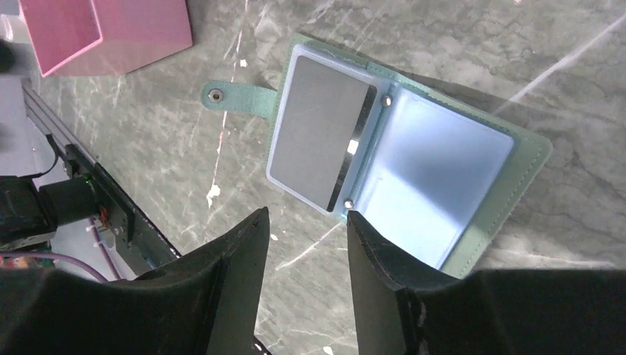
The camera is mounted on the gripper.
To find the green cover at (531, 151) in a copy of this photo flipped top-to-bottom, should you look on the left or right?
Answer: Right
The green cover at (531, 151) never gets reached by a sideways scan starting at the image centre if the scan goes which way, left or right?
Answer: Left
